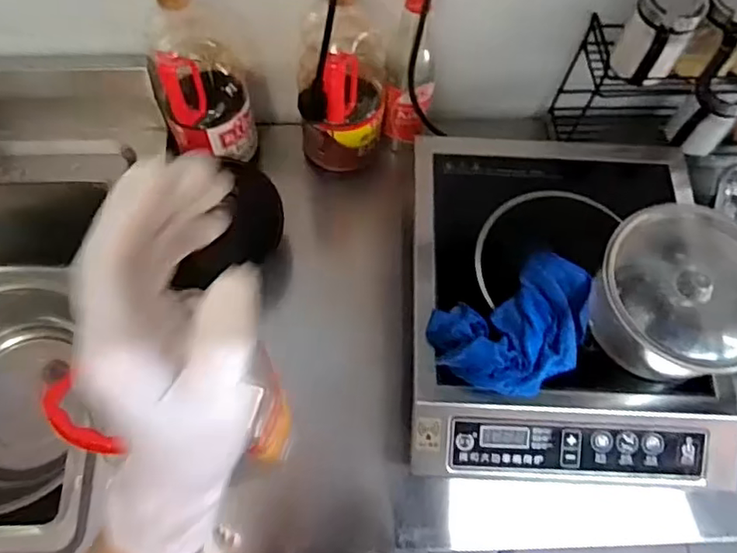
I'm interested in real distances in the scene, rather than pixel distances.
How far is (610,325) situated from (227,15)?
0.616 m

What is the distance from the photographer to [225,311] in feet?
0.696

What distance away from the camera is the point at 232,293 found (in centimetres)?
21.1

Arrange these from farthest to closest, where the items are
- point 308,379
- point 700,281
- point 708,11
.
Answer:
point 308,379, point 708,11, point 700,281

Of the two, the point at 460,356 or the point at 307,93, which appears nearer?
the point at 460,356

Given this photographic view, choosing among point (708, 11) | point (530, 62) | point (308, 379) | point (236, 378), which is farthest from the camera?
point (308, 379)

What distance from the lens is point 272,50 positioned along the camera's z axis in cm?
82.0

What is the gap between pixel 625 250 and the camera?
0.675 metres

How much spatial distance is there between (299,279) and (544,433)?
0.427m

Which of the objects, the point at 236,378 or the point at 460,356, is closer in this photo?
the point at 236,378

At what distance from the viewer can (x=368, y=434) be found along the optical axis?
101.1 cm

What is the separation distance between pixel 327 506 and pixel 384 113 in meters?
0.639

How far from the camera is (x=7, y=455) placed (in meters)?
1.020

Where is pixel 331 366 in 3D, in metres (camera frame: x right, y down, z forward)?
(-0.063, 0.150, 0.971)

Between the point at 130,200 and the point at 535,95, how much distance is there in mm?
761

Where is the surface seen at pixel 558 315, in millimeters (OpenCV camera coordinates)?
(208, 43, 649)

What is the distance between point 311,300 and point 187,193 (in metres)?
0.685

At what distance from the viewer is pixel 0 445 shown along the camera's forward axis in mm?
1015

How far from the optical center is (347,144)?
0.784 metres

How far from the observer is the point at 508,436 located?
640mm

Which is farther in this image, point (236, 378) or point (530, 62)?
point (530, 62)

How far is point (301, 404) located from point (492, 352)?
1.422 ft

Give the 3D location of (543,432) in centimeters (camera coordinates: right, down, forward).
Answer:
(18.8, 16.8, 63.9)
